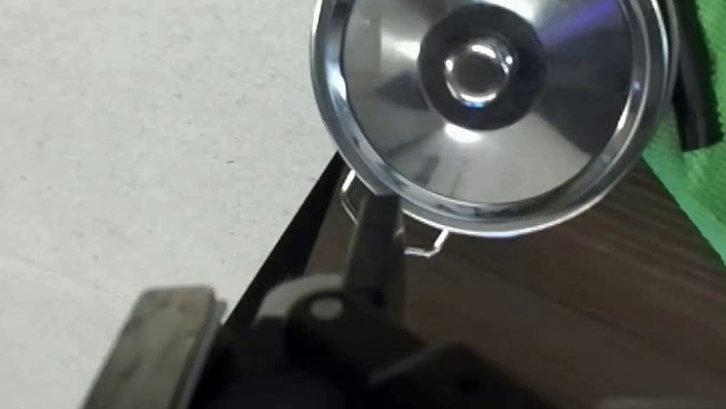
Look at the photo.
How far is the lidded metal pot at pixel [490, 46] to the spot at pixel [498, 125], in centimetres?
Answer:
The distance is about 2.2 cm.
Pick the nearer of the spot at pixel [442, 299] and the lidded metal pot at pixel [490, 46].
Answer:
Looks like the lidded metal pot at pixel [490, 46].
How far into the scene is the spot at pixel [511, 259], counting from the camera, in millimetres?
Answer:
About 275 mm.
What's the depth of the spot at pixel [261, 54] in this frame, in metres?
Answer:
Depth: 1.122 m.
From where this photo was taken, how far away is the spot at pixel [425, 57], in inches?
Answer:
The camera is 8.6 in from the spot at pixel [425, 57].
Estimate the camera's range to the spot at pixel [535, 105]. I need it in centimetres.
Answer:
It's 21.5 cm away.
